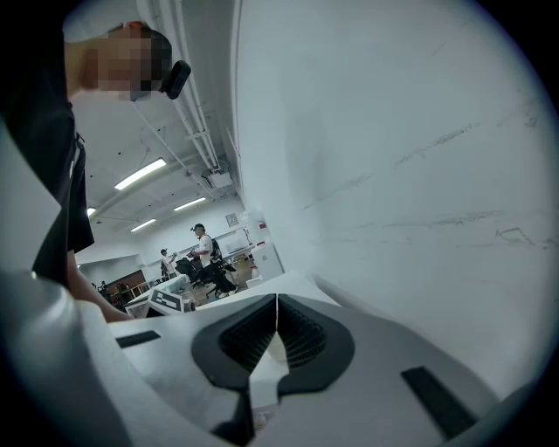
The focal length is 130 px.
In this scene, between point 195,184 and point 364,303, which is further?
point 195,184

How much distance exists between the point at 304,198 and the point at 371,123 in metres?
0.352

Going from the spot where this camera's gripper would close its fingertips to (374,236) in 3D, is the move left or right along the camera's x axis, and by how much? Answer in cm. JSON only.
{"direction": "right", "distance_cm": 21.6}

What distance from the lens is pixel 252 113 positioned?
0.637 meters

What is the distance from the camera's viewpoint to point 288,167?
524mm

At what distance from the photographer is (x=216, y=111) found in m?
1.745

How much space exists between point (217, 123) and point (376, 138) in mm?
2866

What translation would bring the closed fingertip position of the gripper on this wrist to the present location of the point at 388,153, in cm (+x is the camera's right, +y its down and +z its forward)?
(18.6, -17.1, 5.9)

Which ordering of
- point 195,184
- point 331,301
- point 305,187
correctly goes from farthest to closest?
point 195,184, point 305,187, point 331,301

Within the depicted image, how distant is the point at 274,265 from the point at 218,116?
259.3 centimetres

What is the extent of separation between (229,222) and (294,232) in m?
3.536

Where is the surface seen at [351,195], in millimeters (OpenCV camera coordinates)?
(167, -69, 282)

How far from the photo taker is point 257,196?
1.471 m

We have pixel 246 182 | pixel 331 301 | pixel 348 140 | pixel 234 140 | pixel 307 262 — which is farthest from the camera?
pixel 246 182

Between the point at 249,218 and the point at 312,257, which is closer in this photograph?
the point at 312,257

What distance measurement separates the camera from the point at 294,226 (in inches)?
28.32

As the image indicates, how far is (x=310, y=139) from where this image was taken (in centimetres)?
33.2

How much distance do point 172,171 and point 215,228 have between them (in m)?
1.991

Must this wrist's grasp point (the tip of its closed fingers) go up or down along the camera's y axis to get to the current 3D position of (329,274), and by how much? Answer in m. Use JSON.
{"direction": "down", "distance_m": 0.158}

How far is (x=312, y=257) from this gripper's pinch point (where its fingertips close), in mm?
566

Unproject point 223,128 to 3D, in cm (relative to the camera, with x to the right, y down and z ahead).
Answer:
(-99.5, -168.9, 192.2)

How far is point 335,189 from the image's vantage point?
325 mm

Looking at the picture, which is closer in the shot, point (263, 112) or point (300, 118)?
point (300, 118)

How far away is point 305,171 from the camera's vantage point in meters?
0.426

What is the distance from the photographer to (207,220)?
3778 millimetres

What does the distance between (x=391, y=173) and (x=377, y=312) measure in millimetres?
378

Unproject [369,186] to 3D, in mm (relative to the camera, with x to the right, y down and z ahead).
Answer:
(179, -76, 228)
